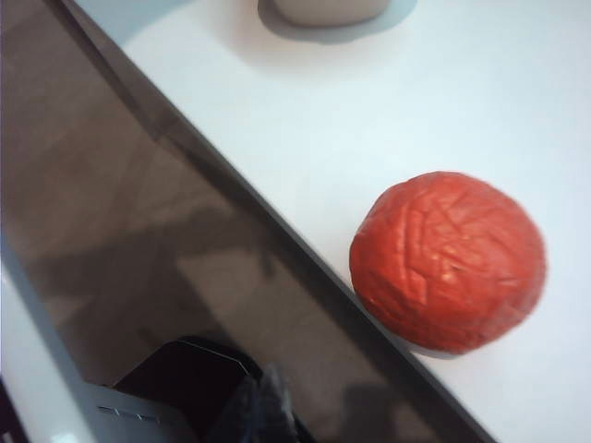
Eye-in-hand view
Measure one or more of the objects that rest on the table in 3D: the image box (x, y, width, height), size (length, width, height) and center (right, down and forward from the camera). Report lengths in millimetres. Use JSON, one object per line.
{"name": "red wrinkled ball", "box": [350, 172, 196, 181], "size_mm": [68, 64, 64], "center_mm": [60, 22, 180]}

